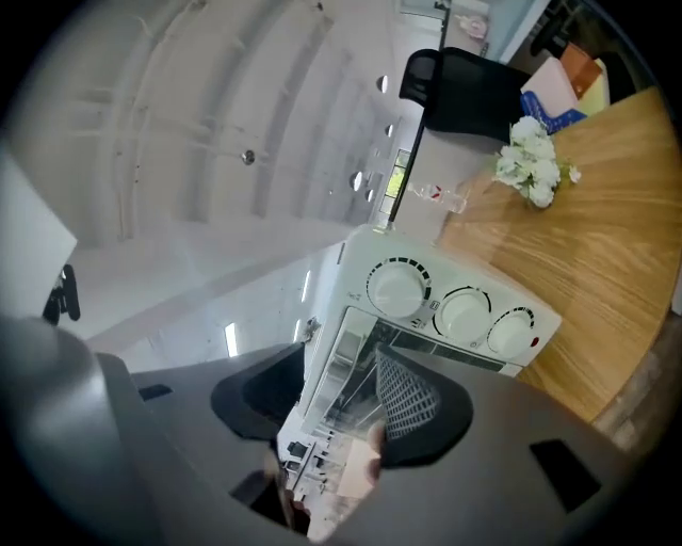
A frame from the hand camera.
- which nearer point (396, 265) vs the door at (346, 357): point (396, 265)
- 3D dist point (396, 265) to the door at (346, 357) (inches): 4.8
- point (417, 174) vs point (472, 333) depth delta (inches): 21.0
- point (230, 286) / point (472, 333) distance (inches): 67.4
- estimated depth of point (411, 251) (inches): 4.4
- line length point (483, 320) to point (360, 277) (inches): 4.3
- depth to point (230, 286) (inches): 53.5
